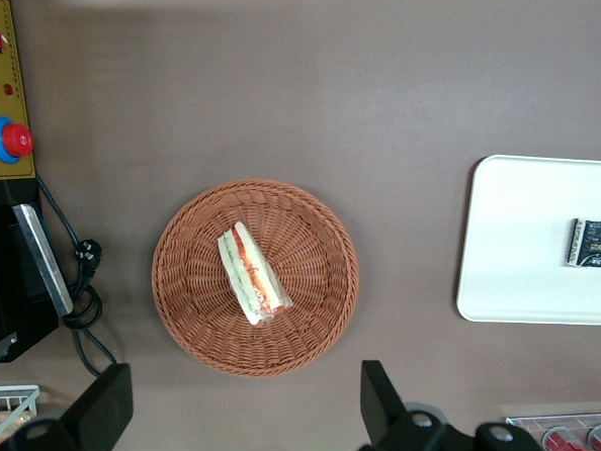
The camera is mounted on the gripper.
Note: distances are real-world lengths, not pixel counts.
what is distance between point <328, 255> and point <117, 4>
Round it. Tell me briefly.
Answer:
~46 centimetres
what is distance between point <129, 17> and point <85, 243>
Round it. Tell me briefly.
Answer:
~32 centimetres
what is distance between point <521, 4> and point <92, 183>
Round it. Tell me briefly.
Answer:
~67 centimetres
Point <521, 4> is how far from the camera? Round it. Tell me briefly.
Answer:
Around 57 centimetres.
